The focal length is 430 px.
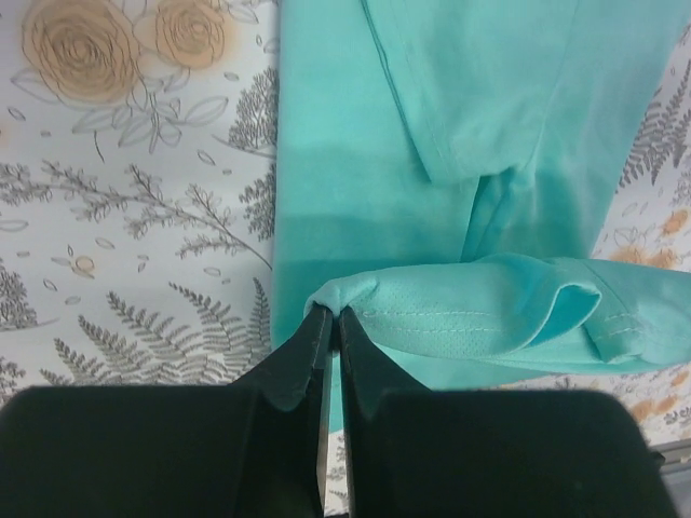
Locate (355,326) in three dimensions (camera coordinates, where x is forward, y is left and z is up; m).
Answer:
(0.117, -0.005, -0.017)

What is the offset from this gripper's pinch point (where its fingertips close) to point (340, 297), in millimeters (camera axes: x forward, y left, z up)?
(-8, -3, 7)

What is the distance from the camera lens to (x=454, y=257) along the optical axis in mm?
247

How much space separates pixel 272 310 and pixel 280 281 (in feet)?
0.065

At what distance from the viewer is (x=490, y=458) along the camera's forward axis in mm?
29

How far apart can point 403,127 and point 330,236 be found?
66 millimetres

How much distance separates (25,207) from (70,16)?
0.080 meters

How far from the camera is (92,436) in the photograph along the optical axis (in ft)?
0.100

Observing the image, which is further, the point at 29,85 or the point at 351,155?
the point at 351,155

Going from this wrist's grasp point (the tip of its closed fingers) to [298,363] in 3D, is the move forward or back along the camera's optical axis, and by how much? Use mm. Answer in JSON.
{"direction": "back", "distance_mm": 59}

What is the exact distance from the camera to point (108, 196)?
187 millimetres

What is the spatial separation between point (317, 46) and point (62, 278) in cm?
15.9

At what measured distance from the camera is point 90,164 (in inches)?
7.05

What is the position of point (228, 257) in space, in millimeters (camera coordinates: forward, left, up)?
(219, 56, 3)

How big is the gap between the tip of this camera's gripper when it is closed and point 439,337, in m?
0.042

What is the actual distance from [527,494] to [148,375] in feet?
0.807

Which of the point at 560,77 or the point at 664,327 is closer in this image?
the point at 664,327

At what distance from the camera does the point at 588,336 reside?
6.71 inches

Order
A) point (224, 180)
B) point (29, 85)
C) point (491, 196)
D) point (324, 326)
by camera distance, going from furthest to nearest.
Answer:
point (491, 196)
point (224, 180)
point (29, 85)
point (324, 326)

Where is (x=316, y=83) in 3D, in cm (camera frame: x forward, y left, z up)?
(19.0, 0.9, 8.1)

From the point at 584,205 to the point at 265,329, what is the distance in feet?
0.679

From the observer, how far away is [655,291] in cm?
17.6

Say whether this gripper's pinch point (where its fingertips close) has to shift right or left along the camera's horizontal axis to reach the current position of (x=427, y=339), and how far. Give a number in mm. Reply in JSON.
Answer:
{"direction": "right", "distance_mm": 35}

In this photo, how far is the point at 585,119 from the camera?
22.8 centimetres

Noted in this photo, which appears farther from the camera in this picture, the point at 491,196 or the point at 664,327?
the point at 491,196

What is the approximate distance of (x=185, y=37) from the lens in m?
0.168

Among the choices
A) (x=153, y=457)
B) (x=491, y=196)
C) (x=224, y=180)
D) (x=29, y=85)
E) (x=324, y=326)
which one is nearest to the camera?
(x=153, y=457)
